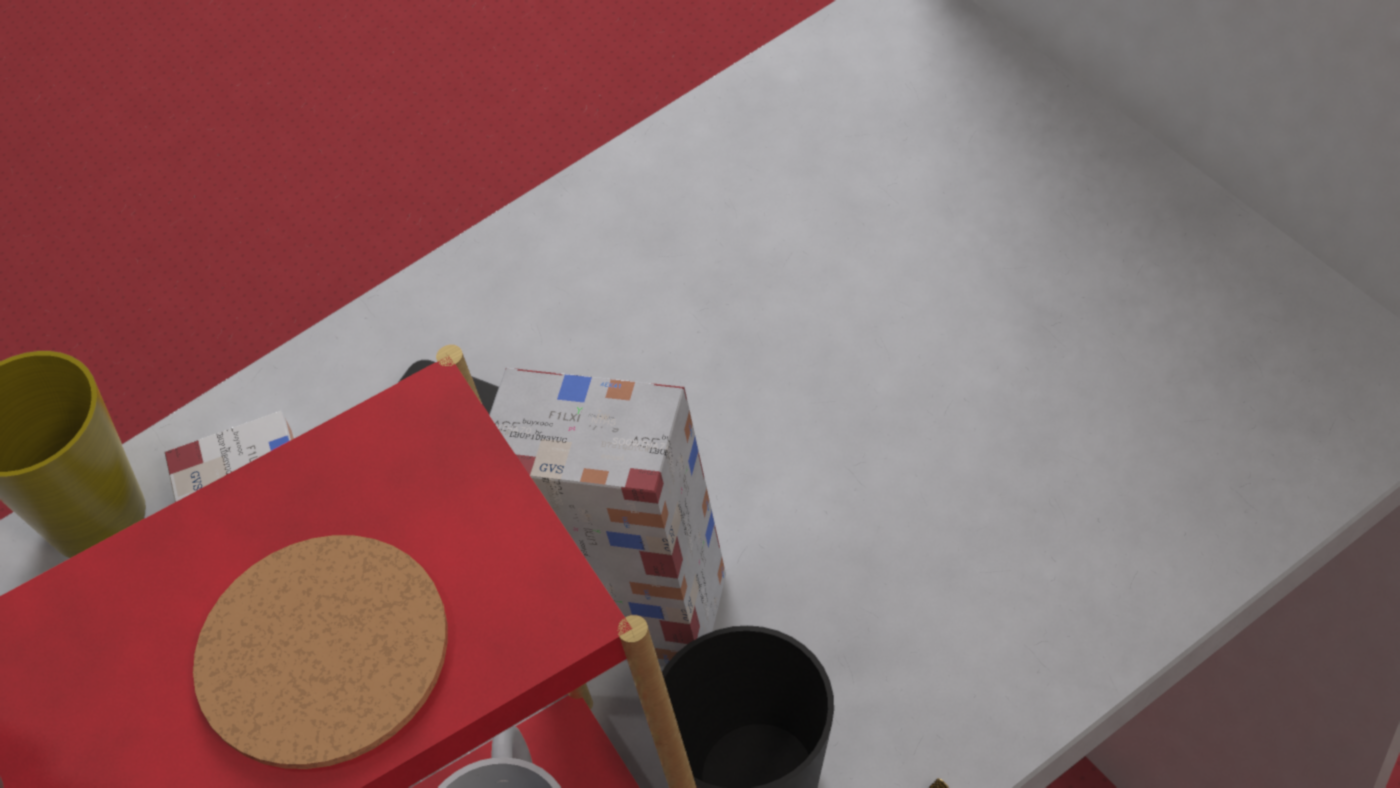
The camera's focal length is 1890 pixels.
From this vantage point, how far off is the coaster at <320, 652>, in cm? No need to be exact. -> 70 centimeters
What's the z-distance of point <442, 472> from the camera, in cm? No need to be exact. -> 74 centimeters
what is distance of the cup at <77, 476> to the camera
(Unit: cm) No need to be exact. -> 106 centimeters
How much farther than the box at <623, 491> is point <553, 222> from the camera, in cm? No need to be exact. -> 35 centimeters
